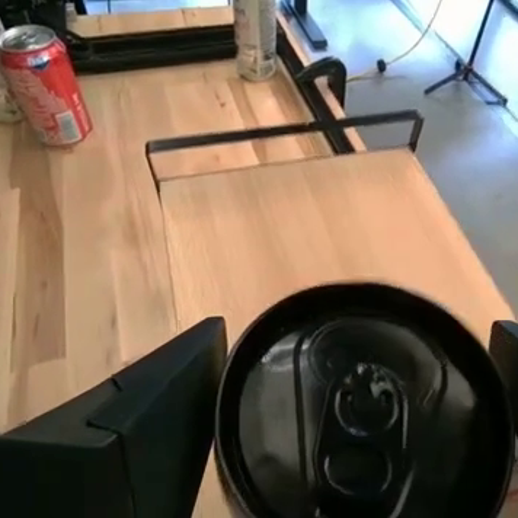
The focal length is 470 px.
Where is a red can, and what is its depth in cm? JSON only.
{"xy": [34, 54], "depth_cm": 48.1}
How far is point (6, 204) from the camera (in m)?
0.51
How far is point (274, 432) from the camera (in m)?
0.09
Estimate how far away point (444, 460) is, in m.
0.09
